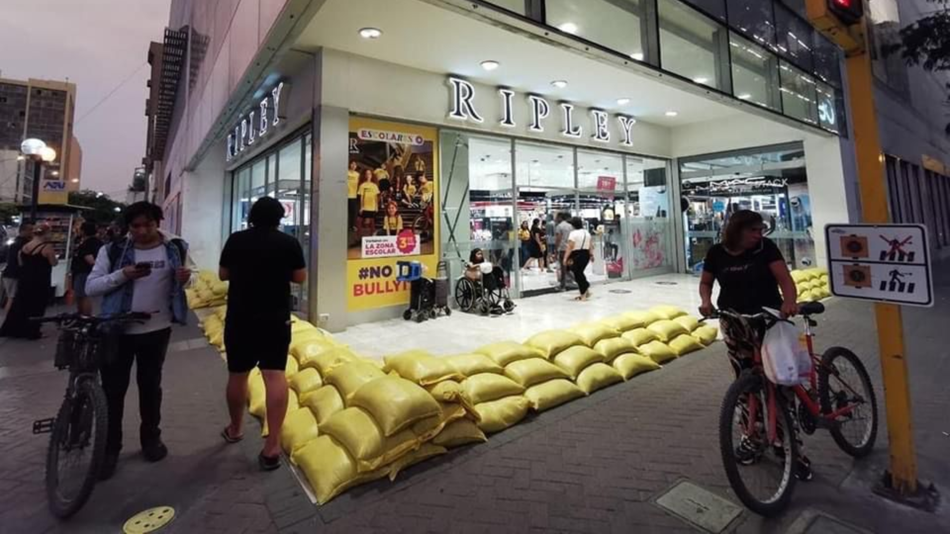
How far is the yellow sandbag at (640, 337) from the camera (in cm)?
409.0
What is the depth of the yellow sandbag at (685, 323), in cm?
468.0
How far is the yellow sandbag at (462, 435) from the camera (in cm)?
249.0
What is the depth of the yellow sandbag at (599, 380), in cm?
336.7
